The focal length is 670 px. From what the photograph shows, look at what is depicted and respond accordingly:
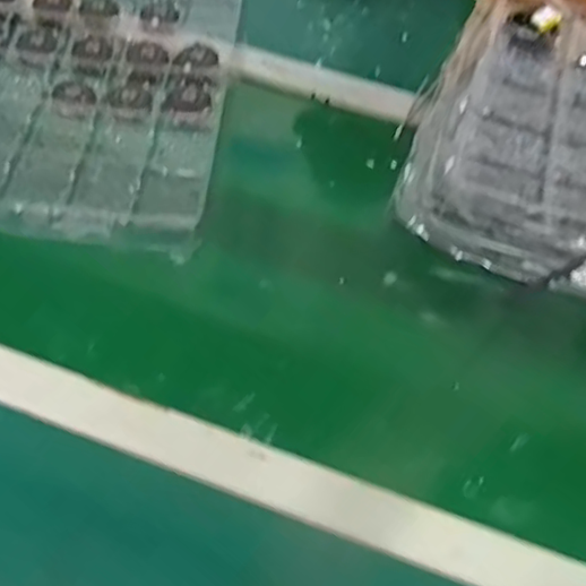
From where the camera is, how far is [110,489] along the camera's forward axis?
0.444 meters

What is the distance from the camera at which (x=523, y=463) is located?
486 millimetres

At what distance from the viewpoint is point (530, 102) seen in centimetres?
64.5

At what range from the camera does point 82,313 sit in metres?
0.506

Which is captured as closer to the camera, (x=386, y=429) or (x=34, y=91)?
(x=386, y=429)

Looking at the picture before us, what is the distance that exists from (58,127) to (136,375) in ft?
0.965

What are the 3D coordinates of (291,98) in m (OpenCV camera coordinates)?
(-0.006, -0.189, 0.724)

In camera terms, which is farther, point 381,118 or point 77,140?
point 381,118

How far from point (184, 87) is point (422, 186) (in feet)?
0.879

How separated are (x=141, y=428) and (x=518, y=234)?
1.047 feet

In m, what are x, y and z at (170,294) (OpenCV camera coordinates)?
(-0.099, 0.004, 0.533)

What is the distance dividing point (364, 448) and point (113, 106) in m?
0.420

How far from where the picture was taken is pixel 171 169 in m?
0.626

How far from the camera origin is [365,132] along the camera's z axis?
0.714m

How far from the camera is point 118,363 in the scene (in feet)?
1.612

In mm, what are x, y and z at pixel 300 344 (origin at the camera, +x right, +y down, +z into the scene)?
(4, 43, 528)

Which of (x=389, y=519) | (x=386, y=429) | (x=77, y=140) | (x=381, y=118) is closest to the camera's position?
(x=389, y=519)

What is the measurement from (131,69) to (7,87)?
124 mm

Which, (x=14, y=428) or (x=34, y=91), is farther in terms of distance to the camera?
(x=34, y=91)

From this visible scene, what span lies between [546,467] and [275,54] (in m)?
0.505

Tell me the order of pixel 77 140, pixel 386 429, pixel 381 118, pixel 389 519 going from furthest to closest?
pixel 381 118
pixel 77 140
pixel 386 429
pixel 389 519

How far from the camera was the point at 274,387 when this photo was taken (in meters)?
0.496

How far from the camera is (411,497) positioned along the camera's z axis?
0.448 m
